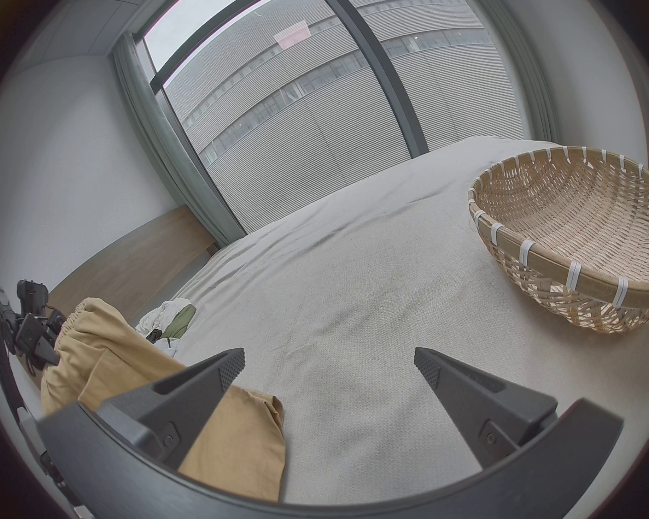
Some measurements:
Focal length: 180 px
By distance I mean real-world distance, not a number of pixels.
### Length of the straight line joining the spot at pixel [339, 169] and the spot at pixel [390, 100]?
~53.6 centimeters

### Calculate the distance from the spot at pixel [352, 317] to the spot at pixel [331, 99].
~123.9 centimeters

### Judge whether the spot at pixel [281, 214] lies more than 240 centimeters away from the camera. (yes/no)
no

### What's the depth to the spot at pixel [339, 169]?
~109.4 centimeters

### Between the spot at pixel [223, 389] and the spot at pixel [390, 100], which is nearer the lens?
the spot at pixel [223, 389]

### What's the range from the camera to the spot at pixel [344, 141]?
~100.9 centimeters

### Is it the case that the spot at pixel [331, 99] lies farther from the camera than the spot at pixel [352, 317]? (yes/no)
yes

